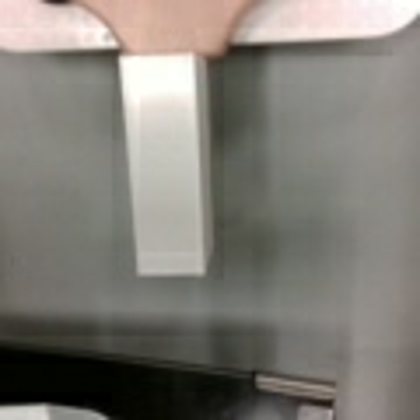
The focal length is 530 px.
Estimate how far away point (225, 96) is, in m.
0.213
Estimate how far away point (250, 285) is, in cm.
23.0
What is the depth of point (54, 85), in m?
0.218
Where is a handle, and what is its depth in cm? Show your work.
Position in the image: (166, 166)
Edge pixels: (161, 58), (173, 275)
Apparent span = sqrt((173 - 161)**2 + (275 - 58)**2) = 217 px
Real span ~ 5.8 cm
Depth = focal length * real span / apparent span = 530 * 5.8 / 217 = 14.2 cm
